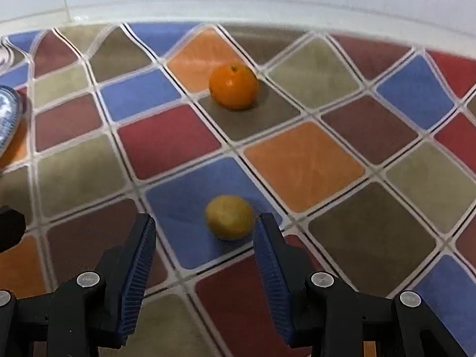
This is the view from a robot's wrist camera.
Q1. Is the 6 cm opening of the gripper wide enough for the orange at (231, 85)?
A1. yes

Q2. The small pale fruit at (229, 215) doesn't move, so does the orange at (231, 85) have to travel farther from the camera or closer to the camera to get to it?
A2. closer

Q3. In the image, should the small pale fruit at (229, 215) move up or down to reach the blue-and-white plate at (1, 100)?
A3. up

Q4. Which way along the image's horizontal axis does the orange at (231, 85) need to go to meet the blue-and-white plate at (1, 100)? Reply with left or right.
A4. left

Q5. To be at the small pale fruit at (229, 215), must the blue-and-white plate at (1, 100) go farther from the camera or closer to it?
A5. closer

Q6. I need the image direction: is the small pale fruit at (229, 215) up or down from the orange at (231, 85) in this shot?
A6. down

